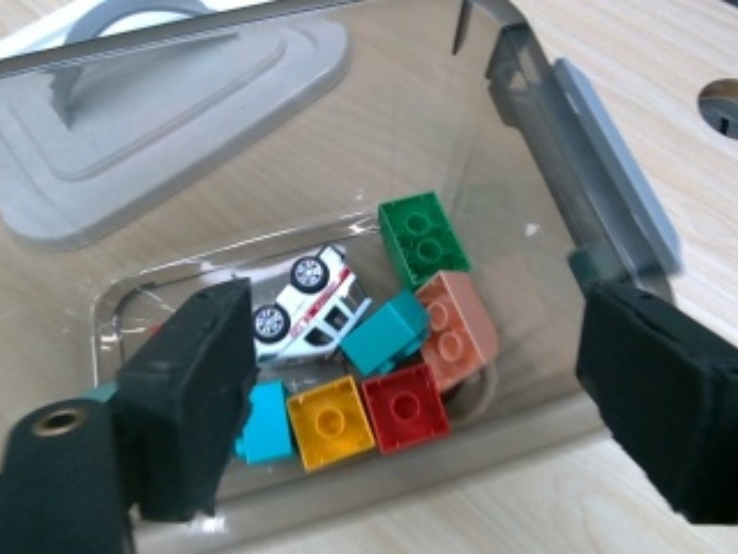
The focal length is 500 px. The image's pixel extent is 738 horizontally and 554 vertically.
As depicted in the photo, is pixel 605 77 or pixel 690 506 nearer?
pixel 690 506

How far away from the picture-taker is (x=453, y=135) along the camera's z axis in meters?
0.229

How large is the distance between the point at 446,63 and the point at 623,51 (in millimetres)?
205

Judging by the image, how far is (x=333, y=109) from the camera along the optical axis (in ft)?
1.055

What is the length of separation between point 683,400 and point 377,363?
16.1 cm

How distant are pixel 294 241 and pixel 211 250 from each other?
1.86 inches

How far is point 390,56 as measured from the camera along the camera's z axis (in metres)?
0.199

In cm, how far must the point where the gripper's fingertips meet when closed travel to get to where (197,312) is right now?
4.7

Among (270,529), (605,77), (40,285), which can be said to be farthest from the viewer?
(605,77)

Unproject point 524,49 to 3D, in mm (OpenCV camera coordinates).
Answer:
(53, -78, 170)

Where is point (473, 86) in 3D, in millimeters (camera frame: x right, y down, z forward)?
(41, -75, 197)

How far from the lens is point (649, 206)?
0.496ft

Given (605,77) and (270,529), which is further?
(605,77)

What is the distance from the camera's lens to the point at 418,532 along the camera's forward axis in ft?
0.744

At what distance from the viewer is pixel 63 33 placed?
0.344 meters

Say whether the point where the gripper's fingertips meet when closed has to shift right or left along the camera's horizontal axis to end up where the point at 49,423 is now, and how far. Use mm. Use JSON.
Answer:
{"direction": "left", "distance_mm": 51}

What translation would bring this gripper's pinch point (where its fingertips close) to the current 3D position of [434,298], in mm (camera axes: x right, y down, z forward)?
(22, 4, 131)

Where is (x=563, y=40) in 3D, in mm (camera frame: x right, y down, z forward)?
(133, -162, 340)

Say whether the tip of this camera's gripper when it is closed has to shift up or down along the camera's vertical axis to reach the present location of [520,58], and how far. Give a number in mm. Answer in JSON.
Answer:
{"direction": "up", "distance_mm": 81}

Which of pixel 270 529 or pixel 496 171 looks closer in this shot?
pixel 270 529

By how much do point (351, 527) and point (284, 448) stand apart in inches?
2.15

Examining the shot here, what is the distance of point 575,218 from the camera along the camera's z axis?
15.7 centimetres

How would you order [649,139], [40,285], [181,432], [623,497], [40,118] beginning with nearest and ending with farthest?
[181,432] < [40,118] < [623,497] < [40,285] < [649,139]

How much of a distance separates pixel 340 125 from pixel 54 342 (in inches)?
8.03

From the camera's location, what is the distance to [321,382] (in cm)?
23.4

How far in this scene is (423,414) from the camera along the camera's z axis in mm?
221

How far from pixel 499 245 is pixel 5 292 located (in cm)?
26.7
